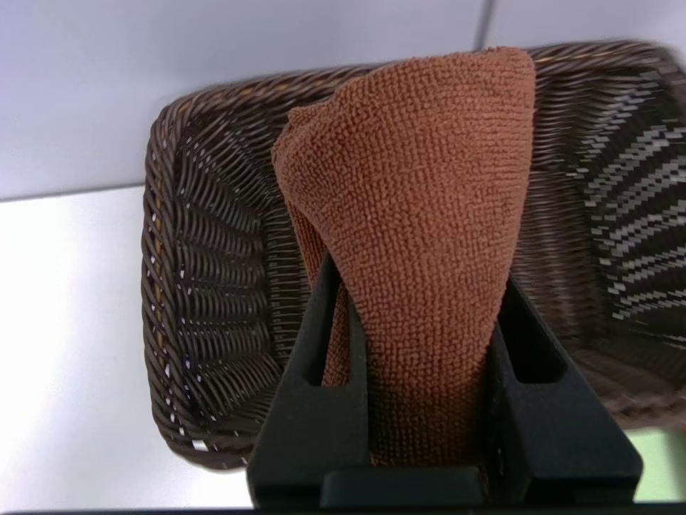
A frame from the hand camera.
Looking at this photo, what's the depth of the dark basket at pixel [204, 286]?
The camera is 26.7 centimeters from the dark basket at pixel [204, 286].
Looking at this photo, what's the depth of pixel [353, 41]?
The camera is 23.7 centimeters from pixel [353, 41].
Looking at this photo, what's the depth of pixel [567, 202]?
The camera is 32.2 centimeters from pixel [567, 202].
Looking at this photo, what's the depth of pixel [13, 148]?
The camera is 31.5 centimeters from pixel [13, 148].
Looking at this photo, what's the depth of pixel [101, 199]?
The camera is 38.1 centimeters from pixel [101, 199].
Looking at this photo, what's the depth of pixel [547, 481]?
The camera is 6.3 centimeters from pixel [547, 481].
